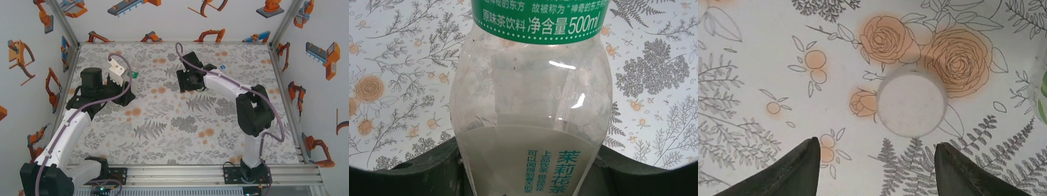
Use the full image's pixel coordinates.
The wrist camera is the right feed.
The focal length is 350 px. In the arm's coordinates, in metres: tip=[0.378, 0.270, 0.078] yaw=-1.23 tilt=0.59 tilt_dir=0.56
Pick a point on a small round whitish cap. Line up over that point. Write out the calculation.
Small round whitish cap: pixel (911, 104)
Spot straight below the gripper: (890, 111)
Error right in the image: about 0.011 m
Error up in the image: about 0.005 m
Image right, in the arm's axes = (cos(yaw), sin(yaw)) = (cos(-1.23), sin(-1.23)) = (0.334, -0.942)
Image up, in the arm's axes = (-sin(yaw), cos(yaw)) = (0.942, 0.334)
Move = error right * image right + error up * image up = 0.011 * (0.334, -0.942) + 0.005 * (0.942, 0.334) = (0.008, -0.009) m
Goal = tip + move = (0.378, 0.270) + (0.008, -0.009) = (0.386, 0.261) m
Distance to move = sqrt(0.008^2 + (-0.009)^2) = 0.012 m
Lined up already (within 0.02 m)? 0.012 < 0.02, so yes
